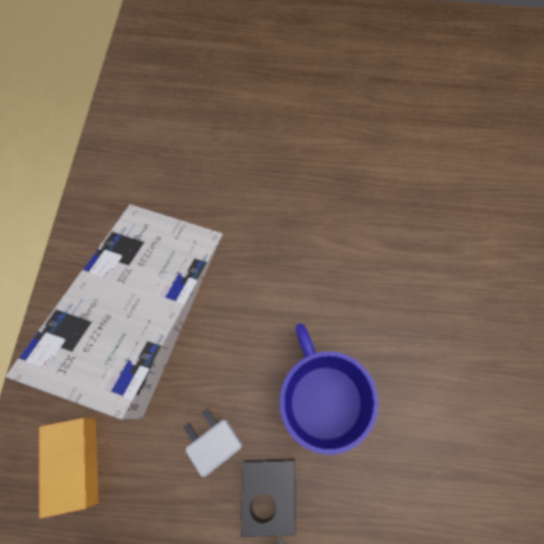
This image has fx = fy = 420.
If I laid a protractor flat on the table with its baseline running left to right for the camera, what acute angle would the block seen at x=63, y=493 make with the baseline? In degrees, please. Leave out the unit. 81
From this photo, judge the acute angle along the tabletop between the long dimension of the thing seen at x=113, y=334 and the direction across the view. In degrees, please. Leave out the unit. 70
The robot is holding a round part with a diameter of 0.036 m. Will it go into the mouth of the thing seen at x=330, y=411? yes
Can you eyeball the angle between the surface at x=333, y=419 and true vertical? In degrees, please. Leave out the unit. 90
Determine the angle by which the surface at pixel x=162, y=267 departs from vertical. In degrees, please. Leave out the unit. 77
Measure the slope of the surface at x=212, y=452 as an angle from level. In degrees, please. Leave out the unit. 0
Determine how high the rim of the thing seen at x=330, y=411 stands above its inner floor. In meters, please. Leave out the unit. 0.068
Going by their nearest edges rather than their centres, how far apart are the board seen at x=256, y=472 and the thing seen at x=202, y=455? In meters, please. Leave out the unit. 0.011
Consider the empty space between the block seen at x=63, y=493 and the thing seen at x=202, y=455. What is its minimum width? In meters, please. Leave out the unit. 0.088
